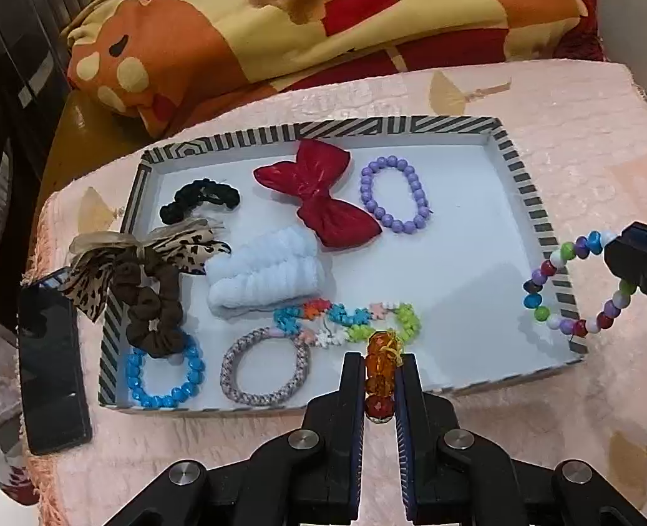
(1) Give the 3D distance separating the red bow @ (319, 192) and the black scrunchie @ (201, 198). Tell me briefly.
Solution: Approximately 98 mm.
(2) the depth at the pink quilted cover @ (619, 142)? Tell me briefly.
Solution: Close to 336 mm.
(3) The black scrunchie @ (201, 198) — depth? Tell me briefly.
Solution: It's roughly 301 mm from the lens.
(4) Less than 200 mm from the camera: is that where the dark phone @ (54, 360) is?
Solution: no
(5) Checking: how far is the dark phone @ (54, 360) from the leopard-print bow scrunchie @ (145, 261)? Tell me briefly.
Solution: It's about 127 mm.
